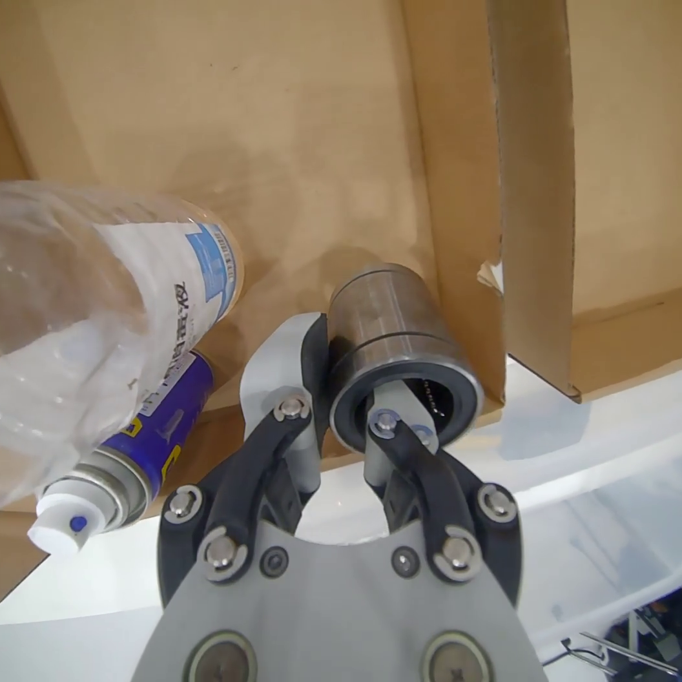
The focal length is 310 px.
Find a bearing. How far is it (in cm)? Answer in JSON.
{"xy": [398, 323], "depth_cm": 11.5}
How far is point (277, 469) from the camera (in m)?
0.082
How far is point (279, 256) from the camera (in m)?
0.175
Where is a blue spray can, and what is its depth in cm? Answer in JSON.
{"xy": [154, 427], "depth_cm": 12.5}
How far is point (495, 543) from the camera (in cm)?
6.5
